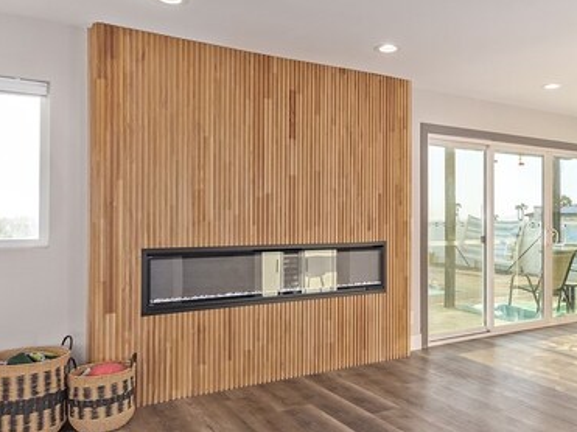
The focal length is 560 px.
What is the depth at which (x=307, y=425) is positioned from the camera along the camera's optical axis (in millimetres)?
3360

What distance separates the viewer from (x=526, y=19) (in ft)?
10.3

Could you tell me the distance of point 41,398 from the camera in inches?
130

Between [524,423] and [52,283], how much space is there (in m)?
3.02

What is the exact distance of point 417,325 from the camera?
16.7 feet

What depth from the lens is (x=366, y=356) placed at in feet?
15.2

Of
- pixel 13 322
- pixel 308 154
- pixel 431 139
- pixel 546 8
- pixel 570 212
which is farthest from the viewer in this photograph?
pixel 570 212

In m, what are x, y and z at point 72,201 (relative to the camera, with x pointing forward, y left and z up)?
(3.74, 1.34, 0.10)

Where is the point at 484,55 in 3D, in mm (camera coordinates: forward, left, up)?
(3888, -1439, 1185)

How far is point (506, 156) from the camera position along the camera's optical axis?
5.65 meters

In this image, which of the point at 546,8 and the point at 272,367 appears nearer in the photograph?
the point at 546,8

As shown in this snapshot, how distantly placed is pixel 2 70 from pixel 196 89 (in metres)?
1.13

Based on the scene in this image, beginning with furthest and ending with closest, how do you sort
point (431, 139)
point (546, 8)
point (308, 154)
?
point (431, 139), point (308, 154), point (546, 8)

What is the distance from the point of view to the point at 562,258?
612cm

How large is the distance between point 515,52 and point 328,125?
5.00 feet

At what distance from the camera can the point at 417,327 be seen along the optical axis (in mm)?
5089

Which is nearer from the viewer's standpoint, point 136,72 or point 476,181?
point 136,72

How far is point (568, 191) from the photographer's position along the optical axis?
243 inches

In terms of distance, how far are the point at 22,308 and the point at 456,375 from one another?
302 cm

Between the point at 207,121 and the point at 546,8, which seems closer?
the point at 546,8

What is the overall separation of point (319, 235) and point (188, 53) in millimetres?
1650

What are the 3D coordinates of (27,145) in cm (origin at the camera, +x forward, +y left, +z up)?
(376, 161, 45)

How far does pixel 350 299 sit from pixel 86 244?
202cm
